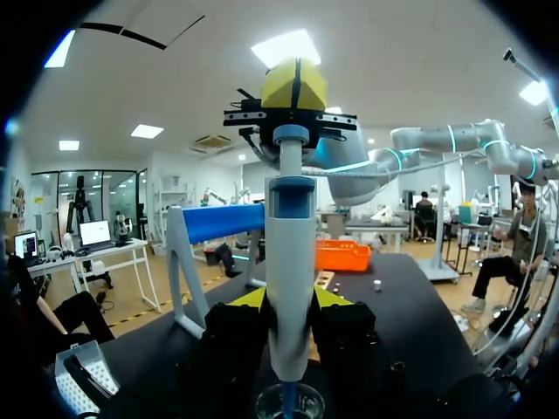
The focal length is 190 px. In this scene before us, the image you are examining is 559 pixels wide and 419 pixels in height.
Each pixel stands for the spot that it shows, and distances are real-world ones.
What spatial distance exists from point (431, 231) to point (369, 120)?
3.110 m

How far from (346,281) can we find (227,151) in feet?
16.007

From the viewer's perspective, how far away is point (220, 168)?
571.5cm

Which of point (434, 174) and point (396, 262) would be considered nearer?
point (396, 262)

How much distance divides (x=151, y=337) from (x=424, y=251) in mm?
4156

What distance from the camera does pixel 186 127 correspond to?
2.907 m

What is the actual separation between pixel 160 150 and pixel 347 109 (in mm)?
4515

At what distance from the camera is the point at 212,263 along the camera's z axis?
2.974 m

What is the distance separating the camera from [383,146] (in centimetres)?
441.7

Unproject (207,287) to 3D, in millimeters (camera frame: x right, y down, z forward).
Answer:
(-1057, 903, 2140)

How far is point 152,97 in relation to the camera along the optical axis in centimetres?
164.2

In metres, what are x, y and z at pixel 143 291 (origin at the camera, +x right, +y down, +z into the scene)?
(-1.889, 0.961, 1.730)

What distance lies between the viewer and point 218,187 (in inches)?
223.77

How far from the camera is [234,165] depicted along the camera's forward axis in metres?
6.211

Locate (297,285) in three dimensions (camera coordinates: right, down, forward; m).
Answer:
(0.004, 0.033, 0.088)

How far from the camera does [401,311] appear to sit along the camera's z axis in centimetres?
35.8

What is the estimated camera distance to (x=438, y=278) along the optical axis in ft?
5.358

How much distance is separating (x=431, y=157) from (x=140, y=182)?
8.857 m

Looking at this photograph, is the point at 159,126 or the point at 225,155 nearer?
the point at 159,126

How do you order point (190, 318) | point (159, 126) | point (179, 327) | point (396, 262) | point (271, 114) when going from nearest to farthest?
1. point (271, 114)
2. point (179, 327)
3. point (190, 318)
4. point (396, 262)
5. point (159, 126)

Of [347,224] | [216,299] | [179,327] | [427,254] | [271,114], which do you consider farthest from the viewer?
[427,254]

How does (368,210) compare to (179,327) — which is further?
(368,210)

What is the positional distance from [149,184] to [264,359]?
5130mm
